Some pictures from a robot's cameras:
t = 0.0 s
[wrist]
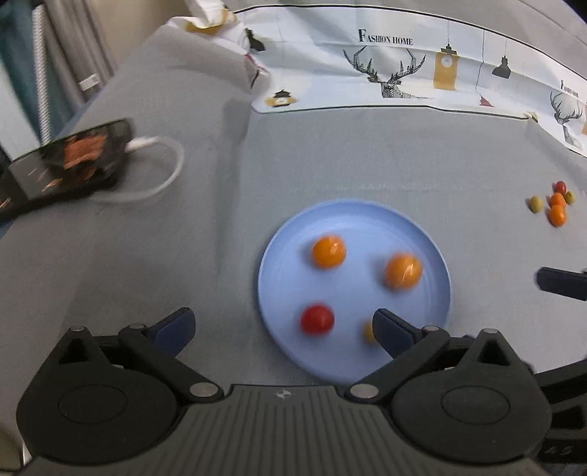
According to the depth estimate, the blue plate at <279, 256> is 28.5 centimetres from the camera.
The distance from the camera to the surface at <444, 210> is 33.1 centimetres.
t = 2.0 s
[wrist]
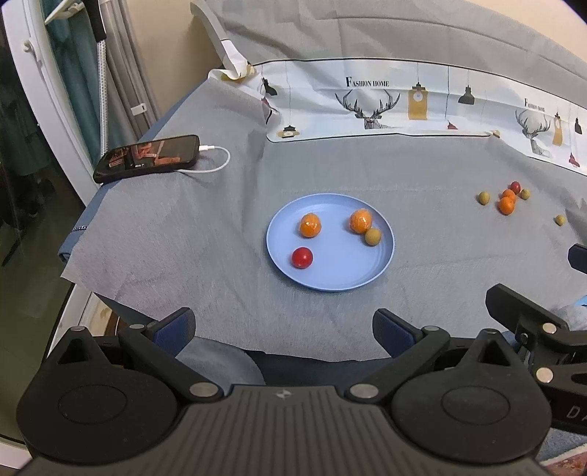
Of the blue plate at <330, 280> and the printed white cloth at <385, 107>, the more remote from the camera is the printed white cloth.
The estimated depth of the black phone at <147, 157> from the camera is 34.5 centimetres.
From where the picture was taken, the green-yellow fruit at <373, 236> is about 41.9 centimetres away.
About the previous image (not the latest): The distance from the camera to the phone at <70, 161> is 16.2 centimetres.
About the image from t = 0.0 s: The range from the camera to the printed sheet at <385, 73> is 49.6 centimetres.
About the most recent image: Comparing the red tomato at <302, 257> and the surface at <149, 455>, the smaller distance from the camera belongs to the surface at <149, 455>.
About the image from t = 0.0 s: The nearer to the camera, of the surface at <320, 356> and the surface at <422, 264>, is the surface at <320, 356>.
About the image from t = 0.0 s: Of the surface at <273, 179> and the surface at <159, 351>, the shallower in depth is the surface at <159, 351>.
